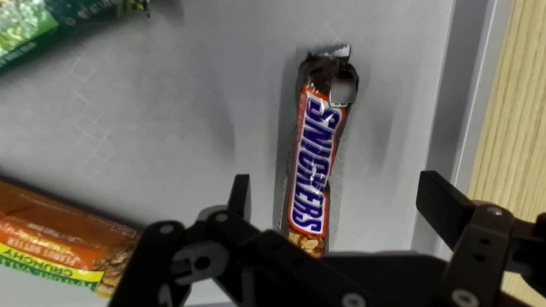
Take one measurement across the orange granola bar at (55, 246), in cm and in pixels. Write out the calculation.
Physical span: about 4.1 cm
Opposite edges: (45, 277), (70, 206)
Span in the image = sqrt((70 - 45)^2 + (277 - 206)^2) = 75 px
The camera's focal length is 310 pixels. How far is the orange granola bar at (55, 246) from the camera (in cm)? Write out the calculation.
Distance = focal length * physical span / span in the image = 310 * 4.1 / 75 = 16.9 cm
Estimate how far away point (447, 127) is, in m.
0.18
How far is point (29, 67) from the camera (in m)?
0.16
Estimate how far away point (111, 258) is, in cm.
17.6
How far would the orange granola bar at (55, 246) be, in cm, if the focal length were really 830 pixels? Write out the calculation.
Distance = focal length * physical span / span in the image = 830 * 4.1 / 75 = 45.4 cm
